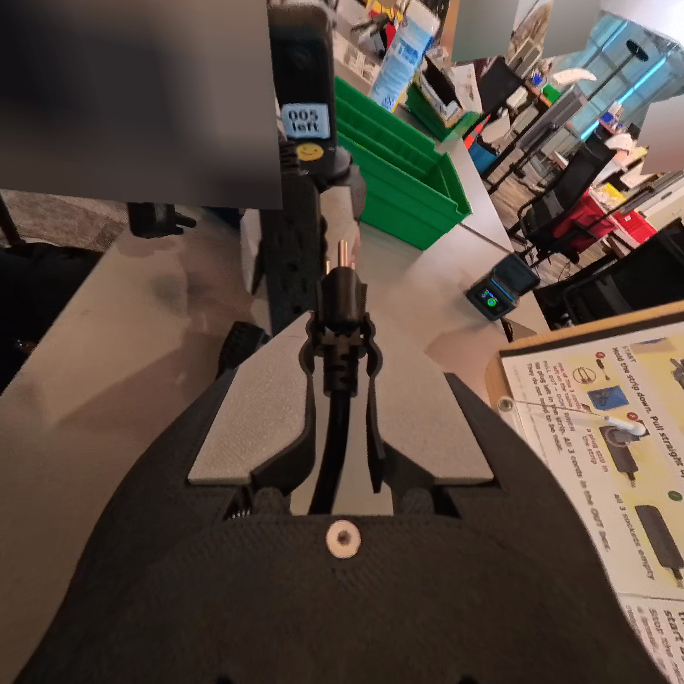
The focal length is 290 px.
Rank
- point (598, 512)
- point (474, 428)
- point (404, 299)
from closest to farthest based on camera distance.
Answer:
point (474, 428) < point (598, 512) < point (404, 299)

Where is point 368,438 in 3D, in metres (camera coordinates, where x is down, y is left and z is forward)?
(0.027, -0.007, 0.080)

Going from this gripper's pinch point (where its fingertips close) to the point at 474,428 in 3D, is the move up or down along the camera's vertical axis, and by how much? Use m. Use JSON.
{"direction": "down", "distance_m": 0.037}

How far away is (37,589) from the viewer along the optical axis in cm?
15.2

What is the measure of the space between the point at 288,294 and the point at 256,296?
0.128 metres

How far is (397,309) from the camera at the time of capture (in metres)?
0.418

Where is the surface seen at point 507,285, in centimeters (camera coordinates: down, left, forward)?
(-10.4, -30.6, 52.9)

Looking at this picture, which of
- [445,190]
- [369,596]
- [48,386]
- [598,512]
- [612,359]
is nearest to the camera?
[369,596]

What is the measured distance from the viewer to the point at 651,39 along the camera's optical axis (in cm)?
480.7

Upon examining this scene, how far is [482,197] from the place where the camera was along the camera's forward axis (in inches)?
34.70

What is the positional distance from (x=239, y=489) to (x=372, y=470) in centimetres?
3.7

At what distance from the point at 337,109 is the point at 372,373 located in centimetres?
59.0

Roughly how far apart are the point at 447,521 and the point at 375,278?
0.399m

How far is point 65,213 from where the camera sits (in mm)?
1043

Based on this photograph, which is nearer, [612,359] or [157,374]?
[157,374]

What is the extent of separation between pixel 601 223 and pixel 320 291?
2.724m

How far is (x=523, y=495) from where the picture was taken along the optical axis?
2.38 inches

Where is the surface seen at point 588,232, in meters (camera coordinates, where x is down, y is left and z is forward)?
(-0.777, -1.747, 2.035)

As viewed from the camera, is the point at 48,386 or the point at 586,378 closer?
the point at 48,386

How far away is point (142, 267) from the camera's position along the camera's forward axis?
267 millimetres

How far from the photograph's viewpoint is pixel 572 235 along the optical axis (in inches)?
82.57

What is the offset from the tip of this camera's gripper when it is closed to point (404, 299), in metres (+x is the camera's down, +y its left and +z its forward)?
(-0.050, -0.096, 0.285)

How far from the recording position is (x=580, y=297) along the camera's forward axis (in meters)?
1.951

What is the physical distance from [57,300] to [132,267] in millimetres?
197

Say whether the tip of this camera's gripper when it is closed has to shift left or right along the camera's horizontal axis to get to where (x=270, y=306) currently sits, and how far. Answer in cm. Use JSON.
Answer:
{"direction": "left", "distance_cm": 4.9}

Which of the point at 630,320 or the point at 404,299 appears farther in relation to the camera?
the point at 404,299

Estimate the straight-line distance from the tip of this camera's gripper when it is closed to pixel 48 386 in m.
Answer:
0.207
